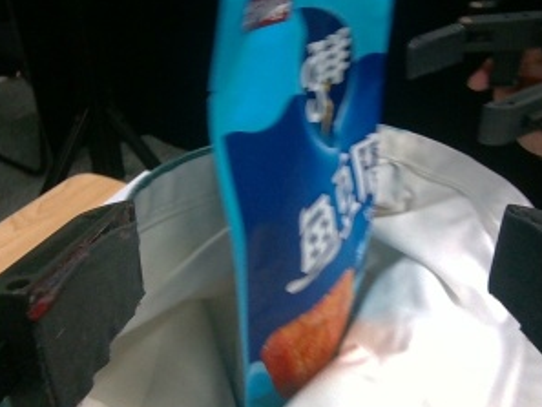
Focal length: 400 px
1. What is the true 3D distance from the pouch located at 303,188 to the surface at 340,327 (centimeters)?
Around 11.1 centimeters, point to point.
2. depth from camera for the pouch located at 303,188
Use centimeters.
It's roughly 16.0 centimeters from the lens.
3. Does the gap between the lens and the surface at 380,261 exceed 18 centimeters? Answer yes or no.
Yes
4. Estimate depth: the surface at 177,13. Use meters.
The depth is 1.194 meters.
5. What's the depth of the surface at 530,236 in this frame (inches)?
About 3.2 inches.
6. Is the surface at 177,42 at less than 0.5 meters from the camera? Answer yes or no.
No
